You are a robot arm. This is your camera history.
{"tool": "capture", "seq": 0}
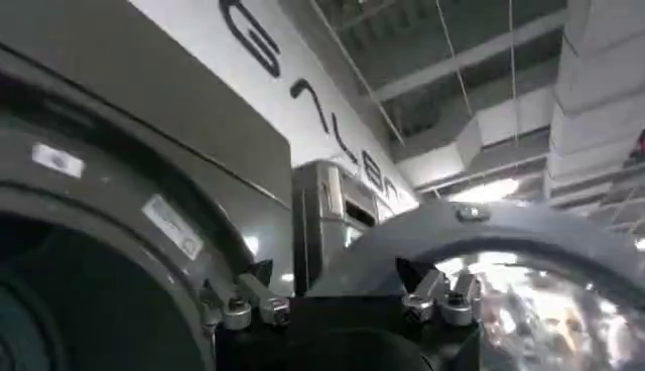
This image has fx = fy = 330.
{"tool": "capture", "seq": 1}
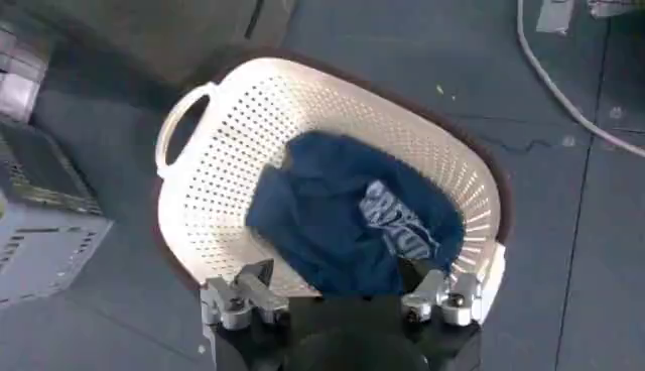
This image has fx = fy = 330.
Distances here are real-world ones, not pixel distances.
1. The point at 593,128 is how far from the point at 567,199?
roughly 0.107m
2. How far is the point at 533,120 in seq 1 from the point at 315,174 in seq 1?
I'd say 0.339m.
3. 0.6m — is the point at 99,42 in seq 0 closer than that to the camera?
Yes.
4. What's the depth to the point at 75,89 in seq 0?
Estimated at 0.306m.
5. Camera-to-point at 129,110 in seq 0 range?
0.345m or so.
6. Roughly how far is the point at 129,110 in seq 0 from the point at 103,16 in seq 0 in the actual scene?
Approximately 0.112m.
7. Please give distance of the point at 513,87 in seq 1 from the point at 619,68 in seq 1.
Estimated: 0.133m.
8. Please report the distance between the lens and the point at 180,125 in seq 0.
It's roughly 0.404m from the lens.
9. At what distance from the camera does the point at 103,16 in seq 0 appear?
I'd say 0.358m.
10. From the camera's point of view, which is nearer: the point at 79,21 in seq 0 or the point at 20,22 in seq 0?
Should be the point at 20,22 in seq 0.
